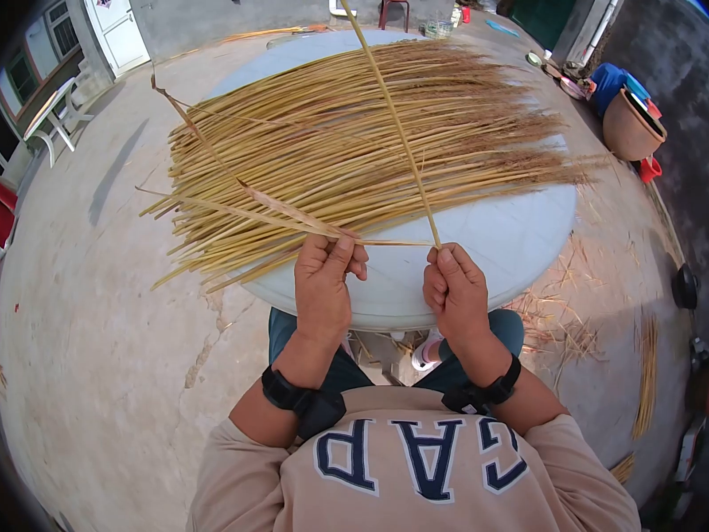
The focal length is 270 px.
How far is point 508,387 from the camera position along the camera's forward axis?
0.892ft

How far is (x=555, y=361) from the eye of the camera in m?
0.942

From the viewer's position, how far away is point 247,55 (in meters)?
1.585

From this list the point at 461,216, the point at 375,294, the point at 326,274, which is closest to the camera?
the point at 326,274

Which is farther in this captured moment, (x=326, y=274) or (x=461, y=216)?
(x=461, y=216)

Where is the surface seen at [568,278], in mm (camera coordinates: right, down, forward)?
(1097, 70, 1085)

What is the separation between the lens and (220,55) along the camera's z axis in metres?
1.599

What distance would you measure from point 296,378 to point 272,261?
0.152 m

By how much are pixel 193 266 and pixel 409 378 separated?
2.780 ft

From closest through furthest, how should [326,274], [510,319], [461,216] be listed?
1. [326,274]
2. [461,216]
3. [510,319]

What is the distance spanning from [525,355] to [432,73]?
112.7cm

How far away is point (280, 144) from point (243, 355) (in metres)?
0.801

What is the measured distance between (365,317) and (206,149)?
0.392 m

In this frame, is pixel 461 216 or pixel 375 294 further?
pixel 461 216

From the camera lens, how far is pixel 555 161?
0.416 meters

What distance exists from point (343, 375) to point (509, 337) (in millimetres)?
402

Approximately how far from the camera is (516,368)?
27.8 centimetres

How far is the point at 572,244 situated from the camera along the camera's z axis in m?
1.154

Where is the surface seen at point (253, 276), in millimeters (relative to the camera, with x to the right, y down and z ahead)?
(-133, 13, 341)

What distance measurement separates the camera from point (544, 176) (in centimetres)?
40.1

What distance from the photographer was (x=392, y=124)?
42.9 cm

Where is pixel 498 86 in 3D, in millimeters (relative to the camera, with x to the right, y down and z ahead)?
(352, -450, 500)
